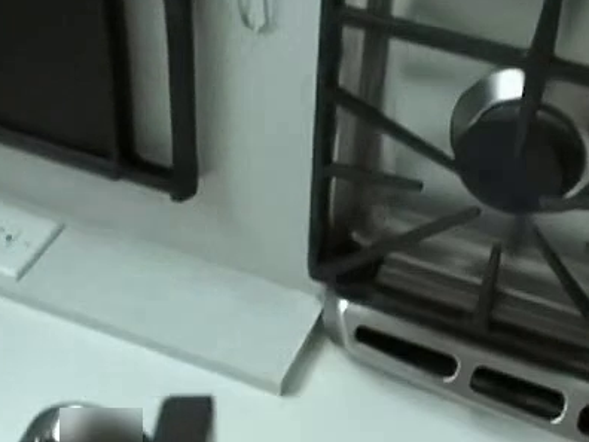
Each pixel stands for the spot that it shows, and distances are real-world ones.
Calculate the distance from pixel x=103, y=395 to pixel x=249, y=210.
Approximately 196 mm.
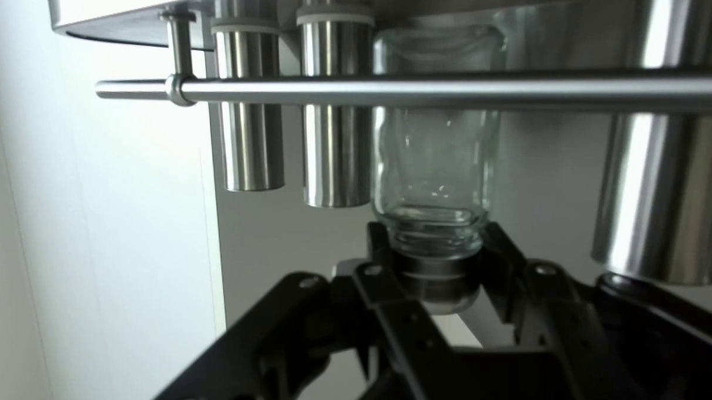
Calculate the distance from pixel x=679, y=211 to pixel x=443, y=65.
Approximately 81 mm.
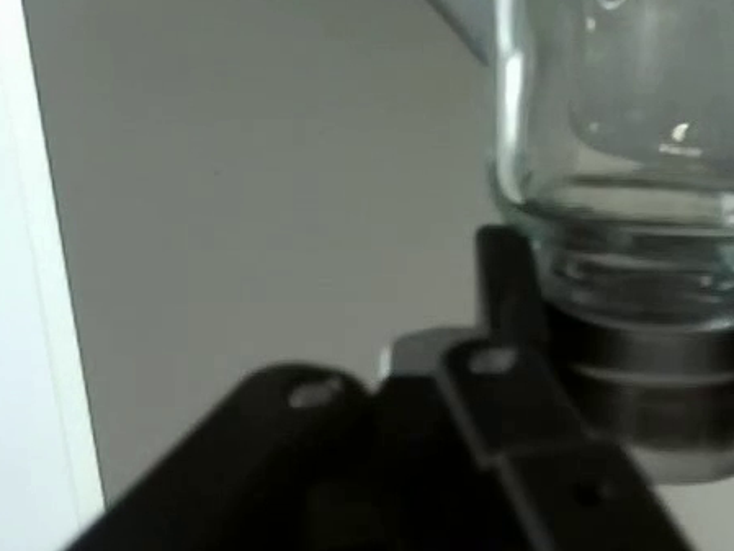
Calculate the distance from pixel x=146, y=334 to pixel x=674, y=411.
Approximately 356 mm.
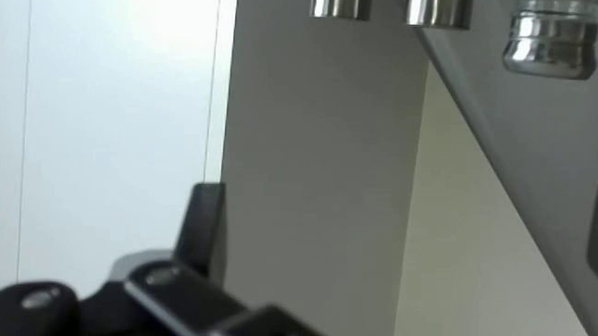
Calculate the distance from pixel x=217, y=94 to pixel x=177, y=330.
Approximately 454 mm.
